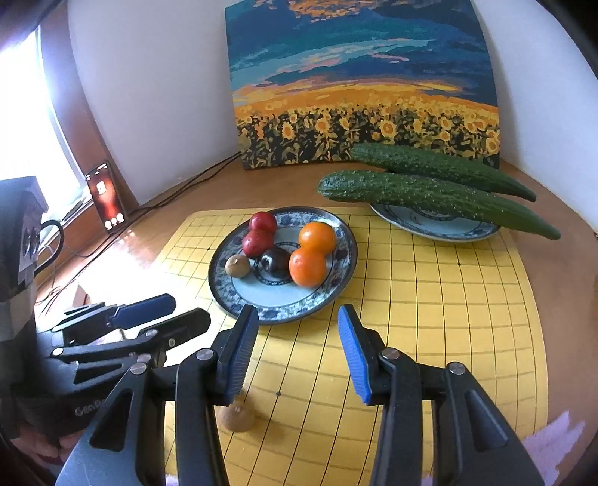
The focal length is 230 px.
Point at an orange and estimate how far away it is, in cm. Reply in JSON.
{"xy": [316, 235], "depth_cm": 20.1}
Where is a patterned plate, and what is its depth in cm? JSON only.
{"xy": [428, 225], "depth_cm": 21.4}
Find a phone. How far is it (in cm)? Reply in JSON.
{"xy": [108, 203], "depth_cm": 37.9}
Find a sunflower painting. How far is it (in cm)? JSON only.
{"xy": [324, 76], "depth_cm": 30.1}
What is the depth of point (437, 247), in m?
0.20
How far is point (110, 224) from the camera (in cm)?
39.5
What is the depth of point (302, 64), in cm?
29.7
